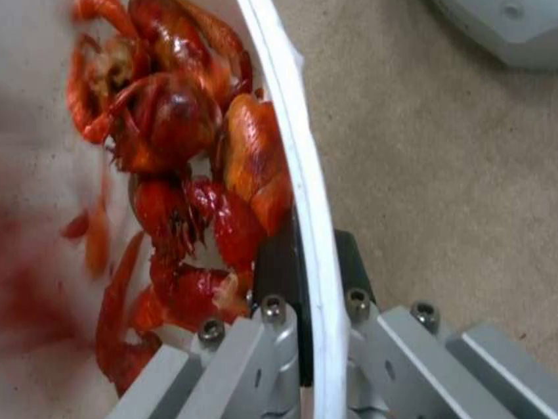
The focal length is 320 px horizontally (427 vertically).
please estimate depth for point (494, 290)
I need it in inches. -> Measured from the camera, point (494, 290) is 24.3 inches away.
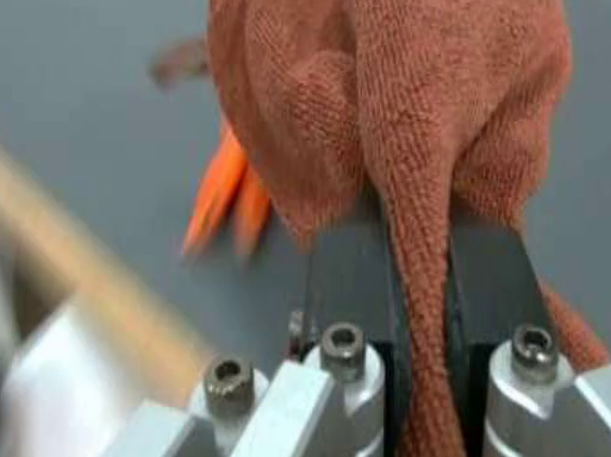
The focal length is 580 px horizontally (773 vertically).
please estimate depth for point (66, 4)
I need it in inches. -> Measured from the camera, point (66, 4) is 17.1 inches away.
